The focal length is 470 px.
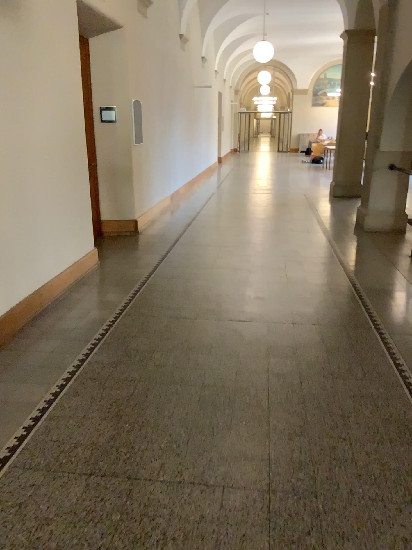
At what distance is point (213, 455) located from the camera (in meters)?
2.25

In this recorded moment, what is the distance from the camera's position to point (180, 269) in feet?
16.3

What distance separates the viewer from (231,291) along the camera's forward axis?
437 centimetres

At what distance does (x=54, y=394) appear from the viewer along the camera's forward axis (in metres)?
2.74

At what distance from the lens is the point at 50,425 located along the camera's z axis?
247 cm

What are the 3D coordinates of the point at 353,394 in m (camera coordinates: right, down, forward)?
(0.86, 0.70, 2.74)

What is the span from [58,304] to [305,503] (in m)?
2.77

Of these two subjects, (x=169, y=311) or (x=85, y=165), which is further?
(x=85, y=165)

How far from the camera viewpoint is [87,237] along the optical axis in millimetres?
4913

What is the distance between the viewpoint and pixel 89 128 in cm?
488

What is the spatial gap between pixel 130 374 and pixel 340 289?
7.49ft

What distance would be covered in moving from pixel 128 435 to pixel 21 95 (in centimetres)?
256

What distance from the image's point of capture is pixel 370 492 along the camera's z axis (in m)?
2.02

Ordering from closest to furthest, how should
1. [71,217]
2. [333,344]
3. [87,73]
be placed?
[333,344] < [71,217] < [87,73]

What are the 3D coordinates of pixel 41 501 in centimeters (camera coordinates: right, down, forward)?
(-69, 95, 197)

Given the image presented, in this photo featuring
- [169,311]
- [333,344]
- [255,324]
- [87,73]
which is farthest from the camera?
[87,73]

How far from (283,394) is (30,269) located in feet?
7.15

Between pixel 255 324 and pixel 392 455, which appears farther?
pixel 255 324

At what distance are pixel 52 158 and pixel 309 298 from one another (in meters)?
2.56

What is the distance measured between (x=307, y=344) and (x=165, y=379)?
109 centimetres

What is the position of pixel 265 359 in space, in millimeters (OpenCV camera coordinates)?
(406, 570, 3160)

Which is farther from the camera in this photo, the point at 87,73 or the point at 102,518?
the point at 87,73

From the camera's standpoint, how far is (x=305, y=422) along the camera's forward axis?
249 centimetres
